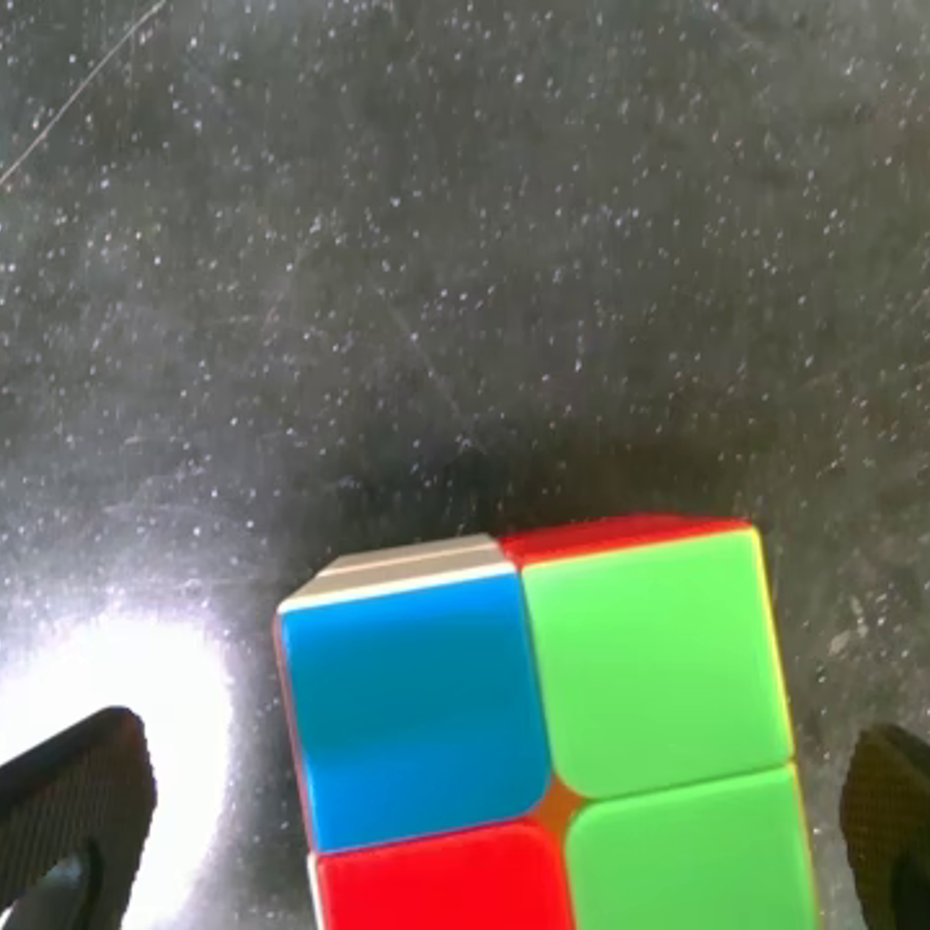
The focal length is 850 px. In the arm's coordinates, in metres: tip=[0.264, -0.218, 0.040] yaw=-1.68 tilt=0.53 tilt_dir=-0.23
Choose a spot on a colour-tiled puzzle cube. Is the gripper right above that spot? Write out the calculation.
Colour-tiled puzzle cube: pixel (536, 685)
Going straight down, the gripper lands at: (502, 732)
Error right in the picture ≈ 0.002 m
Error up in the picture ≈ 0.009 m
Picture right, in the arm's axes = (cos(yaw), sin(yaw)) = (cos(-1.68), sin(-1.68)) = (-0.109, -0.994)
Picture up, in the arm's axes = (-sin(yaw), cos(yaw)) = (0.994, -0.109)
Move = error right × picture right + error up × picture up = 0.002 × (-0.109, -0.994) + 0.009 × (0.994, -0.109) = (0.009, -0.003) m
Goal = tip + move = (0.264, -0.218) + (0.009, -0.003) = (0.273, -0.221) m
Length of the move = √(0.009² + (-0.003)²) = 0.009 m
Lined up (within 0.02 m)? 0.009 < 0.02, so yes
